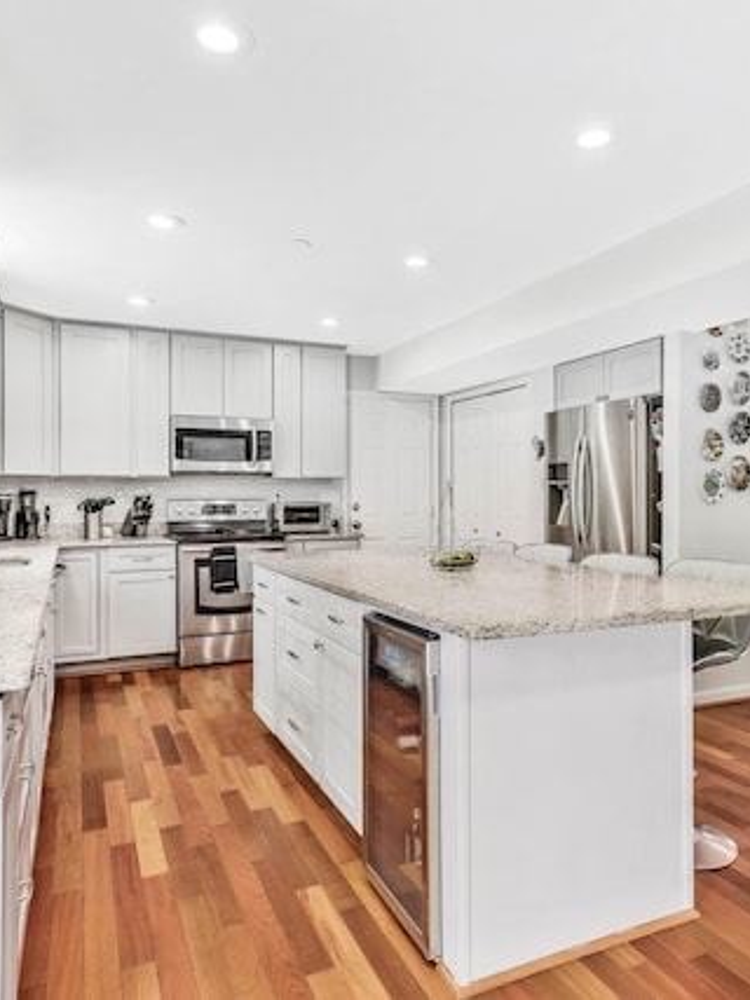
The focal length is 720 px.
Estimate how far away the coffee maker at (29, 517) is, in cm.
495.3
